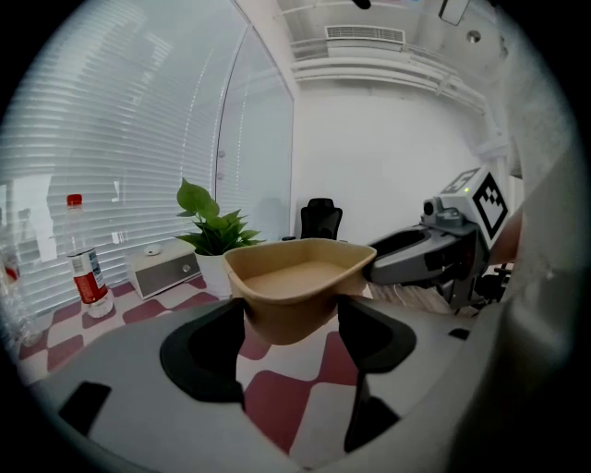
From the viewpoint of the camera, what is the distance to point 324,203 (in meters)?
1.61

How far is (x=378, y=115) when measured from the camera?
1299 mm

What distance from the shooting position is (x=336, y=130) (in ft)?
4.84

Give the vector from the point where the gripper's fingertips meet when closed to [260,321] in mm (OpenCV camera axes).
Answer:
(-28, 0, -34)

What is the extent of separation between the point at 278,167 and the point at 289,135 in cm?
51.4

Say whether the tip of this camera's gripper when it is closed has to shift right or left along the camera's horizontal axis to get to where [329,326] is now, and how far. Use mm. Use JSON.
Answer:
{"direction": "right", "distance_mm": 47}

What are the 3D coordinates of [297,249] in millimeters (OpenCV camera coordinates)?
(5, 18, 155)

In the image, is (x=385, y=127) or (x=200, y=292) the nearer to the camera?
(x=200, y=292)

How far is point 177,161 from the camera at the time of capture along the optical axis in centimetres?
37.8

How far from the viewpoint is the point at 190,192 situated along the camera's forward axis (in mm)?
174

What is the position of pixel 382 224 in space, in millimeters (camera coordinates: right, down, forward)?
(1075, -111, 1512)

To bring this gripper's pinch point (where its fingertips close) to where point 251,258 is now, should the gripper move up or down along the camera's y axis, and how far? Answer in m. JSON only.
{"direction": "up", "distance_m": 0.030}

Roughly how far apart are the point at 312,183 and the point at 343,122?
915 mm

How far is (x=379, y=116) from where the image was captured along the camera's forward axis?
1297mm

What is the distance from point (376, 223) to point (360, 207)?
0.27 metres

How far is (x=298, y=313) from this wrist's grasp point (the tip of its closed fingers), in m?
0.04

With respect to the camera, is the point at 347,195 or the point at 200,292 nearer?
the point at 200,292

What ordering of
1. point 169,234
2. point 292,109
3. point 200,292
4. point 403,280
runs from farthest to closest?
point 292,109 → point 169,234 → point 200,292 → point 403,280

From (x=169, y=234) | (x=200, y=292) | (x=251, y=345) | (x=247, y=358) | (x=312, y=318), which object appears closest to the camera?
(x=312, y=318)

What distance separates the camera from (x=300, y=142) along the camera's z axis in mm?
1605

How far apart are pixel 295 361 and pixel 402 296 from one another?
5.904 feet

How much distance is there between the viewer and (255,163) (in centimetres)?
83.3

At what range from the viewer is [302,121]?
1.56 metres

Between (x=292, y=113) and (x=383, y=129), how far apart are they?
1146 millimetres

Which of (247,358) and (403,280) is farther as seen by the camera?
(247,358)

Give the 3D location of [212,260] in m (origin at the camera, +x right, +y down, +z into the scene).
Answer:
(-0.143, 0.046, 0.225)

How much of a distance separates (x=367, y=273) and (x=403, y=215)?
5.988 feet
